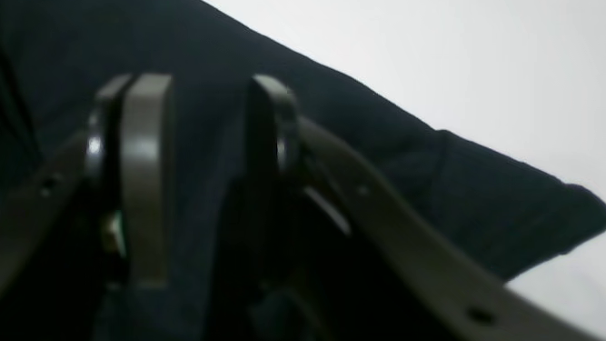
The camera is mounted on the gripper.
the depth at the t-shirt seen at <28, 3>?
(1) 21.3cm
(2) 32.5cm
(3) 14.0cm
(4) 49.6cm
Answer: (1) 21.3cm
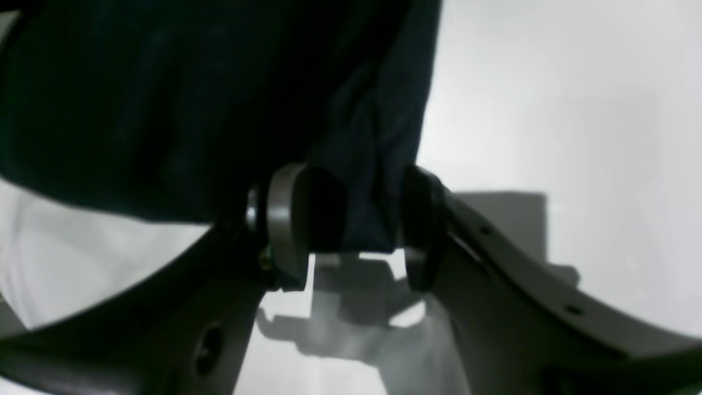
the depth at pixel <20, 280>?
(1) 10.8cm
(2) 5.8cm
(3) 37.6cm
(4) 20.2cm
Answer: (4) 20.2cm
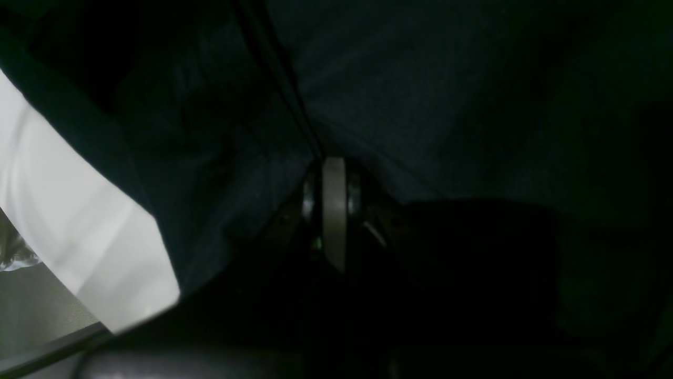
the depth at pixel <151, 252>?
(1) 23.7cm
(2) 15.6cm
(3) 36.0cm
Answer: (2) 15.6cm
